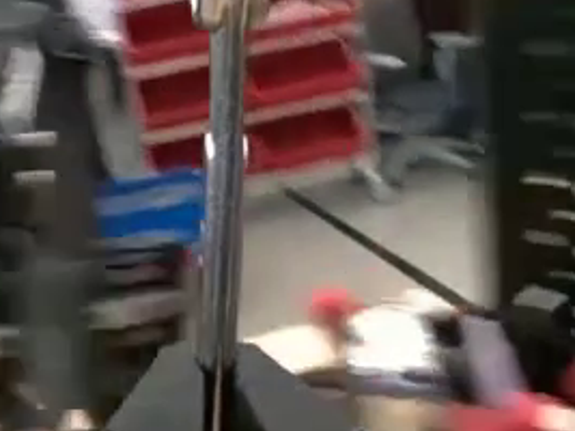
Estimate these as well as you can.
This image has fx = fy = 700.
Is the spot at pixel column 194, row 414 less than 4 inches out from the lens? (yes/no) yes
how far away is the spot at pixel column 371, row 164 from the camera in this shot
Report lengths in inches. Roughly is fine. 150 inches
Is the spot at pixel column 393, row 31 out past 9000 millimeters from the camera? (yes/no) no
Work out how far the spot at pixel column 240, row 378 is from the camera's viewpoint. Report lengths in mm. 90 millimeters
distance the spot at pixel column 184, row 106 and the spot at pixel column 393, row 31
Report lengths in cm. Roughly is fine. 127 centimeters
